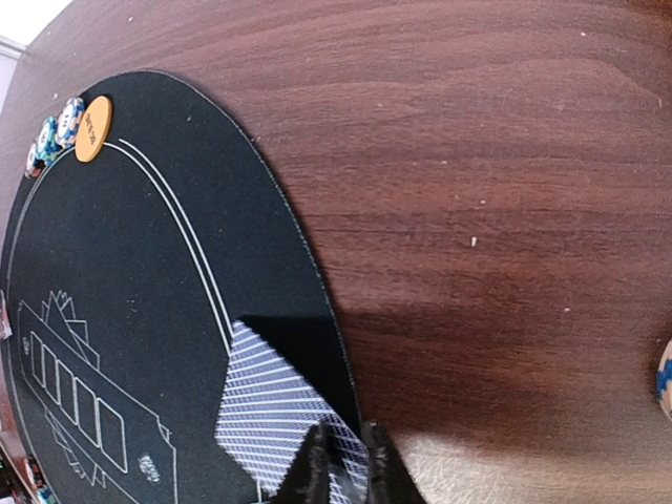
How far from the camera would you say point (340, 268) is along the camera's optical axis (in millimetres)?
126

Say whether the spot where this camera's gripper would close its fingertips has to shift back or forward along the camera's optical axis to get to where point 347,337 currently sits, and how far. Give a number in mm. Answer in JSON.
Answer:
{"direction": "forward", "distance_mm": 31}

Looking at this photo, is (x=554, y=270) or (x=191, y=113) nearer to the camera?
(x=554, y=270)

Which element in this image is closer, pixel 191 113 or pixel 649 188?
pixel 649 188

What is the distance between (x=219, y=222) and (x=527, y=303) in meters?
0.123

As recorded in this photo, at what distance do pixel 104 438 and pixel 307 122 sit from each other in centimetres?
23.8

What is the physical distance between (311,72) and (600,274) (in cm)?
13.2

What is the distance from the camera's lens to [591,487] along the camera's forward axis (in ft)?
0.275

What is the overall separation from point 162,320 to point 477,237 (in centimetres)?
14.6

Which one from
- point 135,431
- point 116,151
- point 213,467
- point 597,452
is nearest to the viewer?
point 597,452

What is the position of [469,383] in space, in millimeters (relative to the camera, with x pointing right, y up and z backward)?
(42, -44, -106)

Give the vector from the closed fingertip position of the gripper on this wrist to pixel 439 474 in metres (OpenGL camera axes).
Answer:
(0.033, -0.025, -0.014)

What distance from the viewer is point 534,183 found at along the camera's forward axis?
10.2cm

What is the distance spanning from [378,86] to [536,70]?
0.194 ft

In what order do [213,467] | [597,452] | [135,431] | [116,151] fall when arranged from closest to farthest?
[597,452]
[213,467]
[135,431]
[116,151]

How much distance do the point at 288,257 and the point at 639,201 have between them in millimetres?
127

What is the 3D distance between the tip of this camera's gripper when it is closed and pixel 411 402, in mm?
30

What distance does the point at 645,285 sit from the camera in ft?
0.278

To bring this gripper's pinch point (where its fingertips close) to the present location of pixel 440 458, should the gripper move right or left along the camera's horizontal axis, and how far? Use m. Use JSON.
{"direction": "right", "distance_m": 0.033}

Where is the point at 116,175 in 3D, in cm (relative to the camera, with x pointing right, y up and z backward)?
(-13.7, 4.5, -18.4)

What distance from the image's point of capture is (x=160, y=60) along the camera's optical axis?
0.596ft

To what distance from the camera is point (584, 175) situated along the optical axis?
95 millimetres

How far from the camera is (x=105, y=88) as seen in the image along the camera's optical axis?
0.672ft

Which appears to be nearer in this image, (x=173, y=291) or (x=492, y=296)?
(x=492, y=296)

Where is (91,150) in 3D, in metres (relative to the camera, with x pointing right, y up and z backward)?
(-0.170, 0.068, -0.196)

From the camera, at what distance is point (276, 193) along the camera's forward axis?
0.445 feet

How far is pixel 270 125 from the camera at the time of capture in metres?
0.142
